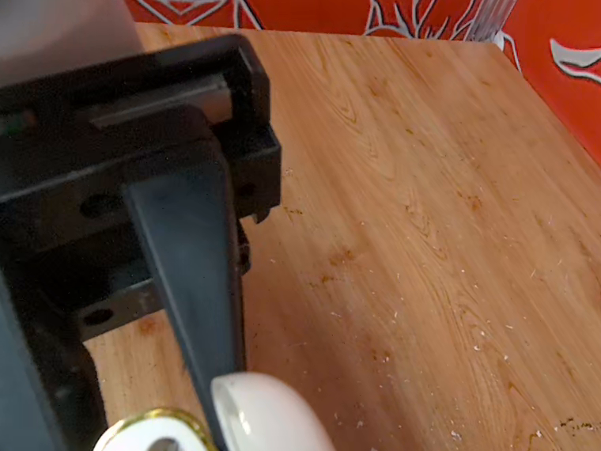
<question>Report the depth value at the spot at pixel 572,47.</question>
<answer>73.0 cm</answer>
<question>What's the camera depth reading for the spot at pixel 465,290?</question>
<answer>47.3 cm</answer>
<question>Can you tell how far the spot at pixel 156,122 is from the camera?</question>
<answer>11.8 cm</answer>
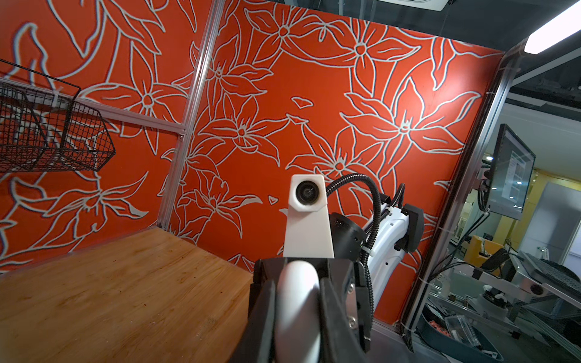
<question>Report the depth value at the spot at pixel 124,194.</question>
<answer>70.2 cm</answer>
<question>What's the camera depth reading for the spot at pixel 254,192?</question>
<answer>81.9 cm</answer>
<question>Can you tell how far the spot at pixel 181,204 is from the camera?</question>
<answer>89.0 cm</answer>
